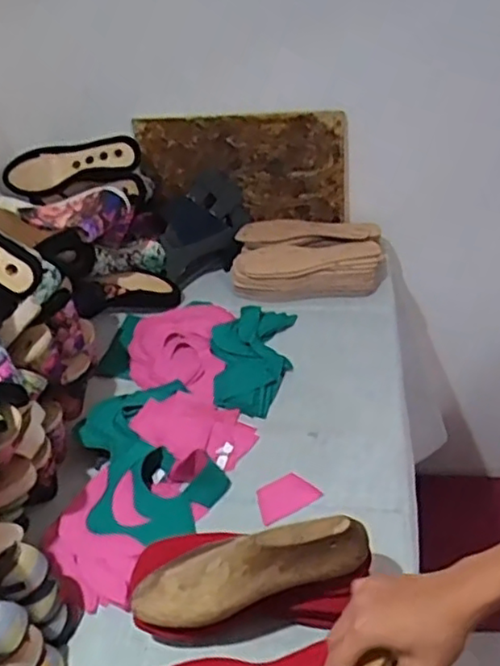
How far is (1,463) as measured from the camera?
729 mm

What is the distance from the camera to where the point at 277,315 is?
1.052m

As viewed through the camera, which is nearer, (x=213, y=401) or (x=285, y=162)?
(x=213, y=401)

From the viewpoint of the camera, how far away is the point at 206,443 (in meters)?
0.868

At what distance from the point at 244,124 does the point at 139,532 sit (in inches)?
26.15

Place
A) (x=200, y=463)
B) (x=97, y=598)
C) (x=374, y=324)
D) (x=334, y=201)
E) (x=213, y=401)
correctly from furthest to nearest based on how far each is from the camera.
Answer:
(x=334, y=201), (x=374, y=324), (x=213, y=401), (x=200, y=463), (x=97, y=598)

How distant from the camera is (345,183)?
1.156 m

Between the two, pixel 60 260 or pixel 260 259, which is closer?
pixel 60 260

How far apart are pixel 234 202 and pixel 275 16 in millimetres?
500

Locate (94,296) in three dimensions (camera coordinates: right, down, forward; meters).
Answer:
(-0.264, -0.063, 1.102)

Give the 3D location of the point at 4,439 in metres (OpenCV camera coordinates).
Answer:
(-0.264, 0.115, 0.703)

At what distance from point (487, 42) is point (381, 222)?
595 mm

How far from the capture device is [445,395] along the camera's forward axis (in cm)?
136.7

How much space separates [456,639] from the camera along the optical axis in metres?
0.454

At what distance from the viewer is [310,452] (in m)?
0.852

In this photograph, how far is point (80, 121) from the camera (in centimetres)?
113.3

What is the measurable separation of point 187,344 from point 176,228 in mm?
250

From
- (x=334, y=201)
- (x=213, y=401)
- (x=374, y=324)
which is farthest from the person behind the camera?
(x=334, y=201)

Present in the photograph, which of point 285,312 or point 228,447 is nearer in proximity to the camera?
point 228,447

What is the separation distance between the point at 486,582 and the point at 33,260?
61.9 centimetres

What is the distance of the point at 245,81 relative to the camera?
92.8 centimetres

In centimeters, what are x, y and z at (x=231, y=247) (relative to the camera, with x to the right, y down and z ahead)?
(-3.3, -15.8, 117.6)

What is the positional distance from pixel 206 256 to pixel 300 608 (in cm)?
69.7
